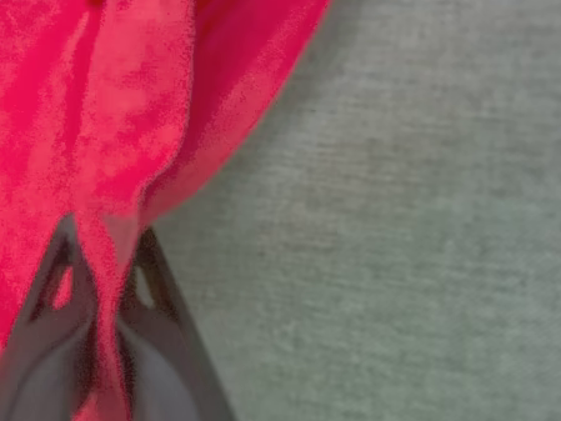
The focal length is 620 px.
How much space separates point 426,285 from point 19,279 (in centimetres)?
7.7

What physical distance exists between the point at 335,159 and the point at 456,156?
0.019 m

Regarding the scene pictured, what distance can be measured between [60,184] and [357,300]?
5.9 cm

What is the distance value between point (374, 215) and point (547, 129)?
30 mm

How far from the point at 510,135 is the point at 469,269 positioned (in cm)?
2.3

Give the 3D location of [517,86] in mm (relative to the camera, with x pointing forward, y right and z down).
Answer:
(113, 37, -20)

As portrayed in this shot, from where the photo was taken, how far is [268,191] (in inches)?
4.56

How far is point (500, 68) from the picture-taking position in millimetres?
113

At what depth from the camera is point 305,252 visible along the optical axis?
0.117m

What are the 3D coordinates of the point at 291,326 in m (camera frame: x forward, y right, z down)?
(0.119, 0.002, 0.021)

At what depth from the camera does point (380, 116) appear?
0.114 meters

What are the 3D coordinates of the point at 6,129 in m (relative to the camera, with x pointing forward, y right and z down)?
(0.115, -0.054, -0.017)

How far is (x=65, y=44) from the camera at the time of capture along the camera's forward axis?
4.35 inches

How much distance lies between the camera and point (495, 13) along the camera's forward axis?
0.366 ft

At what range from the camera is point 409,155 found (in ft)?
0.376

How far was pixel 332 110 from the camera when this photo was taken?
114 mm

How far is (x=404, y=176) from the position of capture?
0.115m
